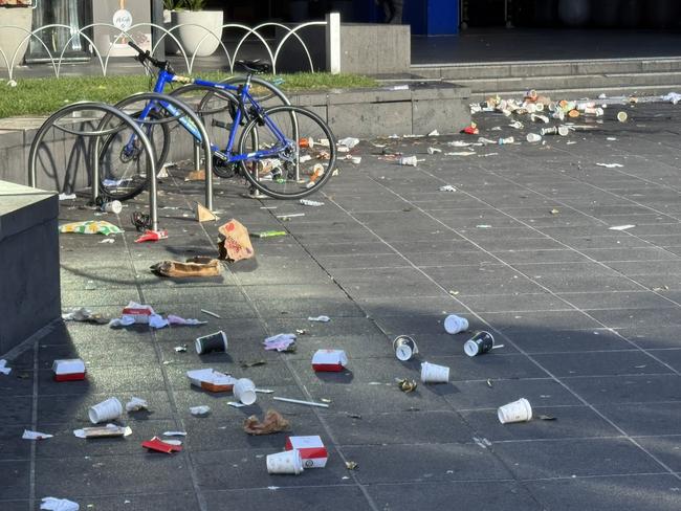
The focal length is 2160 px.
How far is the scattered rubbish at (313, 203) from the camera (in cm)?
1601.1
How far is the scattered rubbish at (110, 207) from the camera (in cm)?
1506.0
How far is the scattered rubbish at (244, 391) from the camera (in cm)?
855.6
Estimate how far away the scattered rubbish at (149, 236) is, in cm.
1368.0
